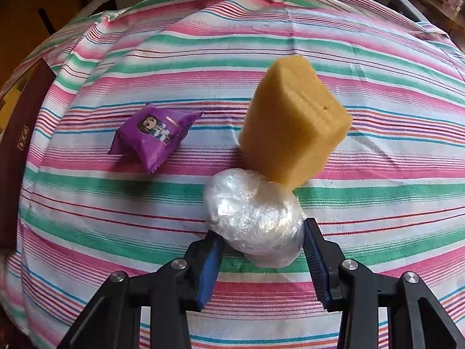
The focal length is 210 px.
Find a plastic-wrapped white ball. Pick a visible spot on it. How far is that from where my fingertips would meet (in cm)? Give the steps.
Where the fingertips would meet: at (264, 225), depth ≈ 12.9 cm
Plastic-wrapped white ball: at (254, 215), depth ≈ 9.8 cm
Forward = object depth - fingertip depth = 9.8 - 12.9 = -3.1 cm
Right of the fingertips ≈ -0.5 cm
Down from the fingertips ≈ -1.4 cm
Distance = √(forward² + right² + down²) = √((-3.1)² + (-0.5)² + (-1.4)²) = 3.4 cm
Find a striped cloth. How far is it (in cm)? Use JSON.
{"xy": [403, 167], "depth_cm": 15.2}
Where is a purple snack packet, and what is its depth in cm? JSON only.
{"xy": [157, 134], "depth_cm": 12.2}
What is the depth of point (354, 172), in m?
0.149
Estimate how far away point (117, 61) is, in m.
0.196
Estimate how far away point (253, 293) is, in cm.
11.1
